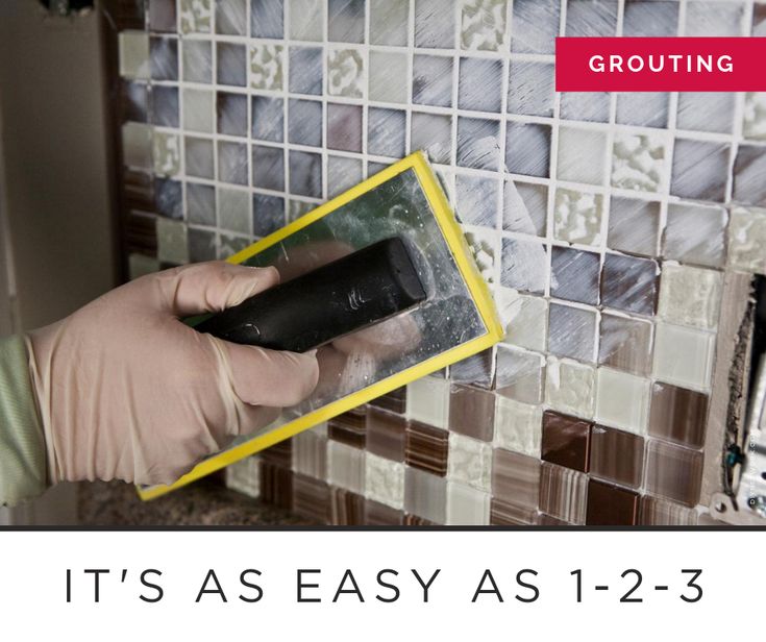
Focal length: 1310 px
Prompt: So how far away from us is the square tile at <690, 296> in this picture? Use mm. No need to be exact. Tell me briefly.
Response: From the lens, the square tile at <690, 296> is about 590 mm away.

Prompt: Estimate the square tile at <690, 296>'s real width, not how big it looks in the image. Use mm. No need to be exact. Tell me briefly.
Response: Width-wise, the square tile at <690, 296> comes in at 29 mm.

Prompt: Edge to edge, how wide is the yellow edge of float? Use mm. No need to be exact. Tell me briefly.
Response: To grasp the yellow edge of float, the gripper must open about 105 mm.

Prompt: need distance the yellow edge of float at <394, 379> to the brown tile at <678, 415>
Use mm. No need to be exact. Tell me briefly.
Response: The yellow edge of float at <394, 379> and the brown tile at <678, 415> are 145 mm apart.

Prompt: Please report the distance between the lens and the yellow edge of float. Use mm. No need to be exact. Tell me briefly.
Response: The distance between the lens and the yellow edge of float is 667 mm.

Prompt: Before I pick it up, is the black rubber handle wider than 80 mm?
Response: no

Prompt: Is the white latex glove small enough across to fit a 40 mm opening?
Response: no

